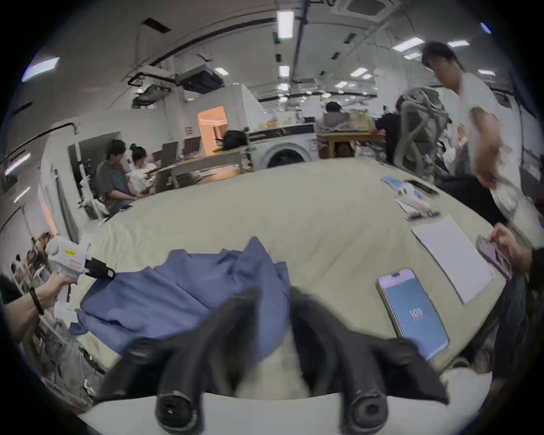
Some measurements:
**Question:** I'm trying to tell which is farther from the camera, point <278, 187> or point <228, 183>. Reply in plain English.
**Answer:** Point <228, 183> sits farther back.

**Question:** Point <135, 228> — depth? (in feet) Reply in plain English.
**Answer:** It's roughly 1.8ft from the lens.

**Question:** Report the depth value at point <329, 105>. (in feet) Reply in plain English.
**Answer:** Looks like 5.6ft.

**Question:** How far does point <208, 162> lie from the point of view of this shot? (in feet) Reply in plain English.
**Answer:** Around 4.0ft.

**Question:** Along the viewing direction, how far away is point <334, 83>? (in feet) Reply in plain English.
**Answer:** That's 16.8ft.

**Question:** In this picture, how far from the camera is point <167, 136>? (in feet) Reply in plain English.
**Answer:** Close to 14.6ft.

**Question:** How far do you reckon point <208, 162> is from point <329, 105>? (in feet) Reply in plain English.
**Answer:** About 5.7ft, straight-line.

